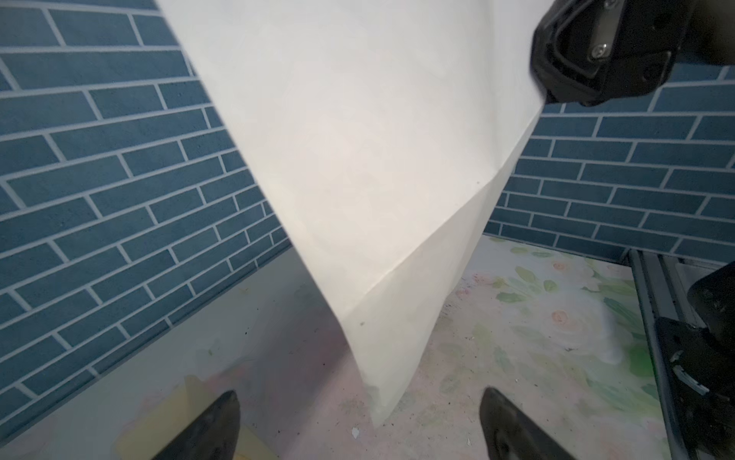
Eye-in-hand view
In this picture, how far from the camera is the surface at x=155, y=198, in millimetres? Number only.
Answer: 462
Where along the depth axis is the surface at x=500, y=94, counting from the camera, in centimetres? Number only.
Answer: 11.7
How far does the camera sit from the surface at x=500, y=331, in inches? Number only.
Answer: 17.1
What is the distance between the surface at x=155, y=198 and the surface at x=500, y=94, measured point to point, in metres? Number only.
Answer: 0.551
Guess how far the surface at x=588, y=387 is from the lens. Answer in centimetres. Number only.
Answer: 35.1
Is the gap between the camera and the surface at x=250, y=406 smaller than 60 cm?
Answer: yes
